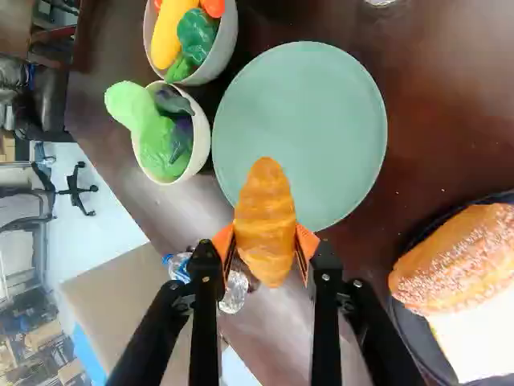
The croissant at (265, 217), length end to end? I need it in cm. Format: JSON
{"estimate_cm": 11.8}

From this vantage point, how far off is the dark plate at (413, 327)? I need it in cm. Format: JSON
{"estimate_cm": 23.4}

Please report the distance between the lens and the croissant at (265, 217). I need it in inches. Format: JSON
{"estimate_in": 6.3}

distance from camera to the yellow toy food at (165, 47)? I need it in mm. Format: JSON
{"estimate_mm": 275}

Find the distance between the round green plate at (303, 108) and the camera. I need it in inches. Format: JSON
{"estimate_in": 10.2}

